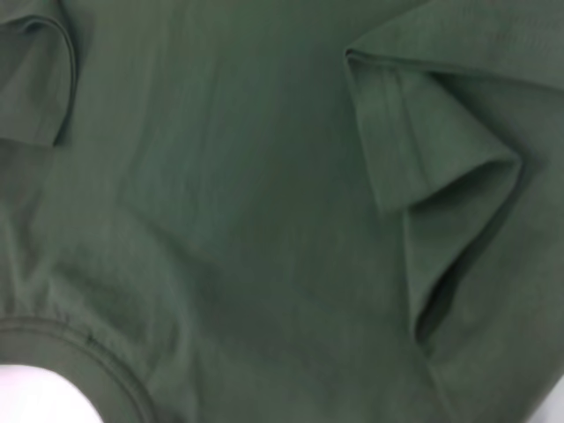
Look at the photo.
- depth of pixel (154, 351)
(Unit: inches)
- 11.0 in from the camera.
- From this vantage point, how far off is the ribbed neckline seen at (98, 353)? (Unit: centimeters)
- The depth is 29.6 cm.
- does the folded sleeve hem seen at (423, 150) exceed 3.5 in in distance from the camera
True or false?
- true
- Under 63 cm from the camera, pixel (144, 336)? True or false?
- true
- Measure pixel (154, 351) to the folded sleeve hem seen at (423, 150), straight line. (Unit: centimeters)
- 17.0 cm
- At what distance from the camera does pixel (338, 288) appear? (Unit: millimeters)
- Estimated at 237 mm.
